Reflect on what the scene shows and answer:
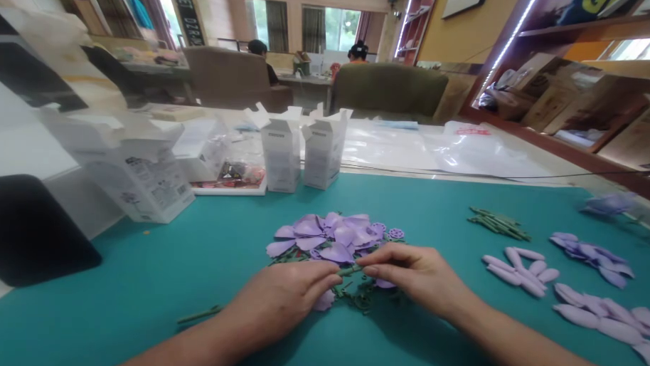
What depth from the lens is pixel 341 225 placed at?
39.1cm

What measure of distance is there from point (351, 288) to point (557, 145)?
3.228ft

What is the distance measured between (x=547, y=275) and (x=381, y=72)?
155.7 cm

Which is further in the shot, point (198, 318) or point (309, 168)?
point (309, 168)

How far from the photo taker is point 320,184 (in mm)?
515

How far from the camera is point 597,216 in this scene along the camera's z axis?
1.564 feet

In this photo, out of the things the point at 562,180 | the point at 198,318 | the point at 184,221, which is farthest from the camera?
the point at 562,180

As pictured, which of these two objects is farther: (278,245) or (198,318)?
(278,245)

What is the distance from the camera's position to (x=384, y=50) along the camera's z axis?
5.19 m

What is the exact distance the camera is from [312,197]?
1.627 feet

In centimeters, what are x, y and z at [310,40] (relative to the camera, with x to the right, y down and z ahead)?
(-32.0, -451.7, 550.8)

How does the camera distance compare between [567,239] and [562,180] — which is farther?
[562,180]

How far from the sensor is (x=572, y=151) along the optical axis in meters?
0.69

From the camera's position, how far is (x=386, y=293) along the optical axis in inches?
11.13

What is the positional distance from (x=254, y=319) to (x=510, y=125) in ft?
4.18

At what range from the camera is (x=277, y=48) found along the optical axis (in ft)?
18.51

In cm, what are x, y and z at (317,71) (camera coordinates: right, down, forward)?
(-12.2, -258.7, 398.9)

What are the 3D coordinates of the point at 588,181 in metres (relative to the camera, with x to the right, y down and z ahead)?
(0.765, -0.006, 0.586)

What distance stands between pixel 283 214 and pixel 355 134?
0.67m

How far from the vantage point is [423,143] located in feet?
2.82

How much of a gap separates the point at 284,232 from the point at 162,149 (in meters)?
0.26

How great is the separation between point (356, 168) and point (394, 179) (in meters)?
0.11

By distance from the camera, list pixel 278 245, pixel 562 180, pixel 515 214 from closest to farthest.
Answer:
pixel 278 245, pixel 515 214, pixel 562 180
